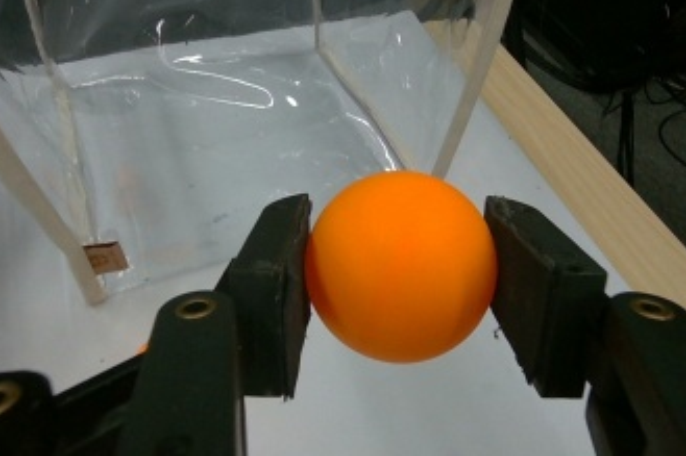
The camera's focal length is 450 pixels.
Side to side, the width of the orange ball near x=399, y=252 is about 4 centimeters.
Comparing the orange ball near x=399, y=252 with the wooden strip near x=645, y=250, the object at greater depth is the wooden strip.
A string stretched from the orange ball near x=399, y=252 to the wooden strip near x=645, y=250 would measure 38 centimeters.
